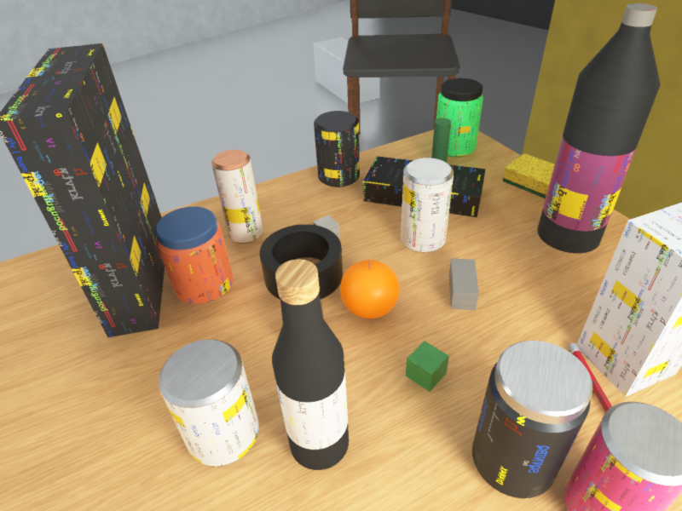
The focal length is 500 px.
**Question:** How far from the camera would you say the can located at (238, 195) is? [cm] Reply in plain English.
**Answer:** That's 69.4 cm.

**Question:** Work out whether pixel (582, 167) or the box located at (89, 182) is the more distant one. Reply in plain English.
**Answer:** Pixel (582, 167) is further.

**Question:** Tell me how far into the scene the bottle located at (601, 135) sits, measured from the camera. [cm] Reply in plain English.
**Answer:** Around 59.2 cm.

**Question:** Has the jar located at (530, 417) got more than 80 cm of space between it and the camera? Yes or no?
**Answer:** no

